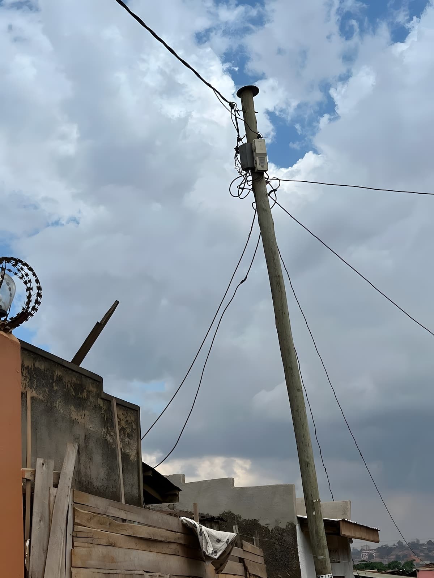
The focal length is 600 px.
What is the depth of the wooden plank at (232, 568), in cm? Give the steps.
Edge pixels: (219, 574), (245, 574)
Actual span ≈ 43.3 cm
Apparent span = 245 - 219 = 26 px
Depth = focal length · actual span / apparent span = 600 · 43.3 / 26 = 999.2 cm
